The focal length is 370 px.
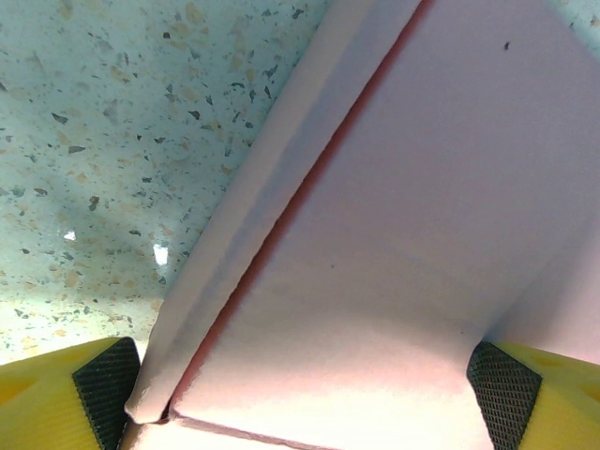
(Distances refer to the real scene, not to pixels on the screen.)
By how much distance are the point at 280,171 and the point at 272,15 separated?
4.2 centimetres

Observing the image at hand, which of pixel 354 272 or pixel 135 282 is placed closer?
pixel 354 272

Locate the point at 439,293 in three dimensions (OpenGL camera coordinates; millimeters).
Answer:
(34, -17, -88)

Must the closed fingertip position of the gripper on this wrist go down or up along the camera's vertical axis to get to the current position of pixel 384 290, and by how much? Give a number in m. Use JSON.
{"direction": "up", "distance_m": 0.019}

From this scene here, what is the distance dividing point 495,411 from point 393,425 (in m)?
0.029

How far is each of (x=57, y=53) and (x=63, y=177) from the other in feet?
0.094

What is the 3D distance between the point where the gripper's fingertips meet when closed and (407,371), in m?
0.027

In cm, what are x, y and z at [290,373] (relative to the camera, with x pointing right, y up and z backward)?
(-0.2, -3.5, -8.5)

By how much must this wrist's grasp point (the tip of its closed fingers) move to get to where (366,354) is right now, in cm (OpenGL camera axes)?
(1.5, 0.3, 0.5)

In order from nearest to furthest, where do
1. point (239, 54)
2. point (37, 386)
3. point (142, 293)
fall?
point (37, 386), point (239, 54), point (142, 293)

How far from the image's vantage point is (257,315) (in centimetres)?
7.7

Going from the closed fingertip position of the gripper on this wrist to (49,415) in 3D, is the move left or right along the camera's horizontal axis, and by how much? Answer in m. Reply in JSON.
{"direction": "left", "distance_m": 0.045}

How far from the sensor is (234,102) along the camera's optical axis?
91 mm

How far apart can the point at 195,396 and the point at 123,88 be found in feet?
0.238

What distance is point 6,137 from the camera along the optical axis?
0.278ft

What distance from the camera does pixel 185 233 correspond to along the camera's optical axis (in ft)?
0.339

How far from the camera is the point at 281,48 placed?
88mm

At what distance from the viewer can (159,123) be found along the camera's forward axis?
0.295ft

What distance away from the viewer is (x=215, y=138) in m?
0.094

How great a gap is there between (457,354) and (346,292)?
0.138ft

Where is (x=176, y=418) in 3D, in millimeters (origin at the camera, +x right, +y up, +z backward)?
(-27, -43, -80)

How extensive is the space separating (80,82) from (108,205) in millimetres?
30

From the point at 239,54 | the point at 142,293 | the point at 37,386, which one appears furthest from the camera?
the point at 142,293

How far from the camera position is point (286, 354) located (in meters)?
0.083

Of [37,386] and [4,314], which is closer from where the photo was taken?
[37,386]

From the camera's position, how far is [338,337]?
0.084 meters

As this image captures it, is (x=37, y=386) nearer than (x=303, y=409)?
Yes
